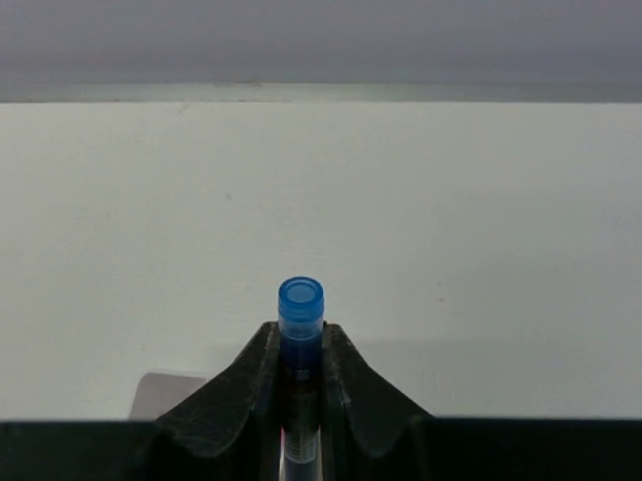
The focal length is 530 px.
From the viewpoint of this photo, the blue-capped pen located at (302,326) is 11cm away.
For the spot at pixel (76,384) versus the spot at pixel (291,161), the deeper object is the spot at pixel (291,161).
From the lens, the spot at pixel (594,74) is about 44cm away.
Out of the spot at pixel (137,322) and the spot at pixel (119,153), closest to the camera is the spot at pixel (137,322).
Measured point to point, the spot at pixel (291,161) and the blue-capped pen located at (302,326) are 33cm apart.
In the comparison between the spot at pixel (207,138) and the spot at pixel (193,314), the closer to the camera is the spot at pixel (193,314).
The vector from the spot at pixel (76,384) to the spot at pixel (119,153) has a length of 19cm.
